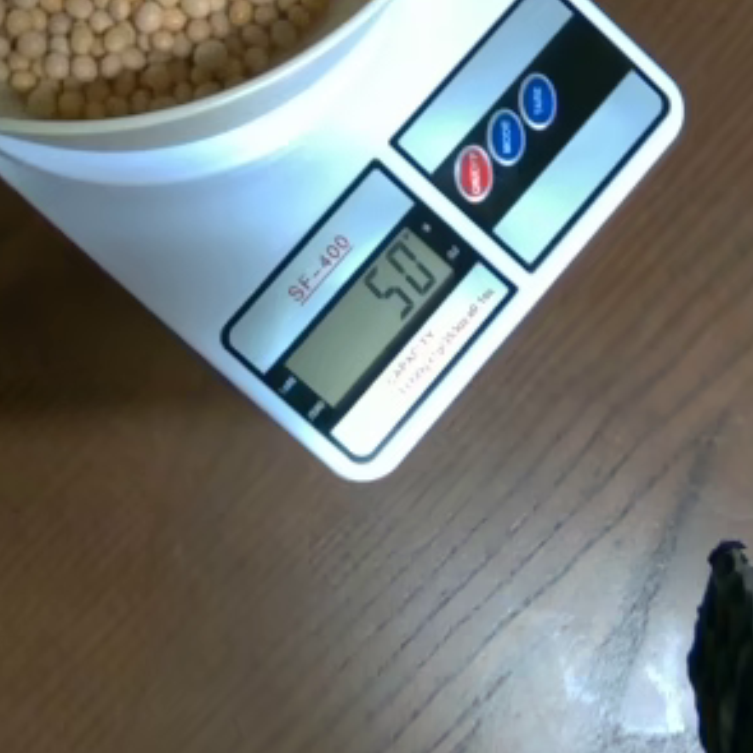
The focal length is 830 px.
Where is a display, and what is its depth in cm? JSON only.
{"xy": [402, 282], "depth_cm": 23.8}
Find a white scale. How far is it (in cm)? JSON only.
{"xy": [345, 266], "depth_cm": 23.7}
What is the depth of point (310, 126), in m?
0.238
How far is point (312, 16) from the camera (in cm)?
22.1
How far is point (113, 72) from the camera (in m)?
0.211
